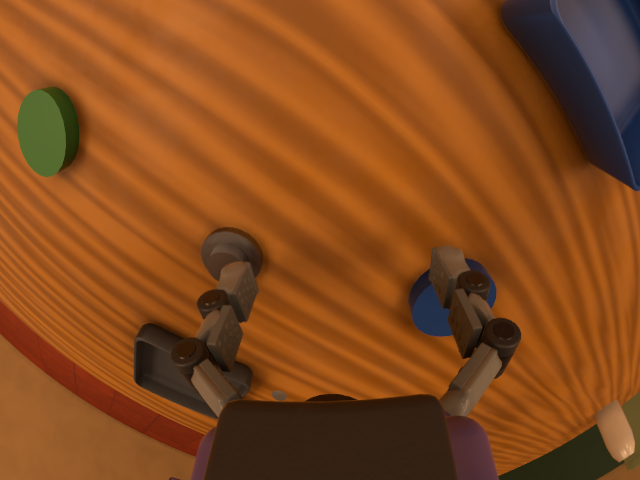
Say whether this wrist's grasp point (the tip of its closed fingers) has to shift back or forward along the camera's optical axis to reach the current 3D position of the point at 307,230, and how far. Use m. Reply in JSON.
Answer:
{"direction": "forward", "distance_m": 0.024}

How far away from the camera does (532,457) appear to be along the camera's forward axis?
0.48 meters

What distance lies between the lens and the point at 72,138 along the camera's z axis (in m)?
0.12

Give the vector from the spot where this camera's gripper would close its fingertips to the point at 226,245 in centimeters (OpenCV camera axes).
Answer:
(-5.9, -1.1, 2.2)

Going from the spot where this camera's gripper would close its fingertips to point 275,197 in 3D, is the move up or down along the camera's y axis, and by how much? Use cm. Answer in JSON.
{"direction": "up", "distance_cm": 3.5}

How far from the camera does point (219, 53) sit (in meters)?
0.11

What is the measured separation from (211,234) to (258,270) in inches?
1.30

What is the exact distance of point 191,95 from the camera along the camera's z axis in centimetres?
11.8

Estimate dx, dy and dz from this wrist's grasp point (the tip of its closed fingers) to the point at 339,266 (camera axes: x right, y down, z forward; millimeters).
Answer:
(1, 1, 36)

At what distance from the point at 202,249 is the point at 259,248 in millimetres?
33

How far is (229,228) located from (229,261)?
0.71 inches

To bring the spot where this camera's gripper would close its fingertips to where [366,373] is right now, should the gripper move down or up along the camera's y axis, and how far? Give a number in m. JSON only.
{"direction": "down", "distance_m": 0.095}

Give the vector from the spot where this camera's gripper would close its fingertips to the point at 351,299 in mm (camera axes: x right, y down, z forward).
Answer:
(10, 23, 49)

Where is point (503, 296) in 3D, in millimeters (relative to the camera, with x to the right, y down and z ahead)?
(127, 39, 174)

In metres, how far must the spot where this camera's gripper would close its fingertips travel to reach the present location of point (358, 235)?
0.03

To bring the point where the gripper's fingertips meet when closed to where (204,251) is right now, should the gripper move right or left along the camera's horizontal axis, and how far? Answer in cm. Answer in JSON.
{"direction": "left", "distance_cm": 7.5}

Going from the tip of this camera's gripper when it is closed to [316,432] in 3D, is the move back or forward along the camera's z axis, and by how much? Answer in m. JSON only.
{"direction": "back", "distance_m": 0.098}

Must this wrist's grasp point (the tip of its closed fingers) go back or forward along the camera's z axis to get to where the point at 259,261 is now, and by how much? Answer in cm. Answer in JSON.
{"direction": "forward", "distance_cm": 3.0}

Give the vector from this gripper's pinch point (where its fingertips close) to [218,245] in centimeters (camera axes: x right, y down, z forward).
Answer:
(-6.5, -1.1, 2.4)

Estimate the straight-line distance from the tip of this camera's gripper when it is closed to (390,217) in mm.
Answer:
41
